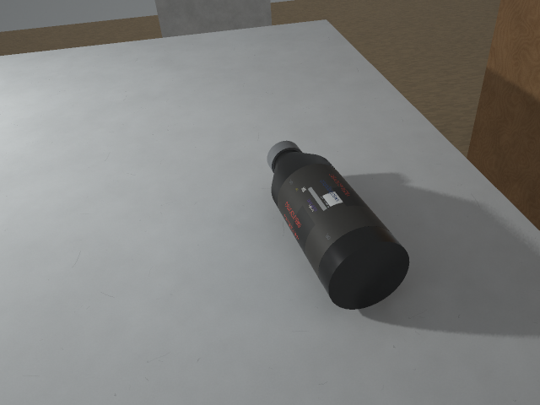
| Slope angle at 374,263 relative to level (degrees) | 90 degrees |
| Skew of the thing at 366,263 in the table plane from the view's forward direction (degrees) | 15 degrees |
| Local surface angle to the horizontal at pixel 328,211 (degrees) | 21 degrees |
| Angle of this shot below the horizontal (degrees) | 36 degrees |
